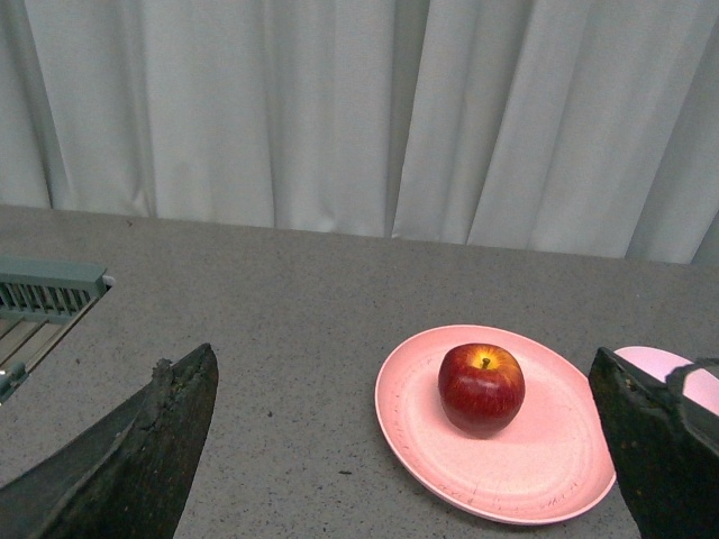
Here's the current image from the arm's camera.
the plate located at (545, 471) depth from viewpoint = 0.396 metres
Euclidean distance to the apple located at (480, 378) from fingertips = 0.311 metres
the plate located at (545, 471) L/R = right
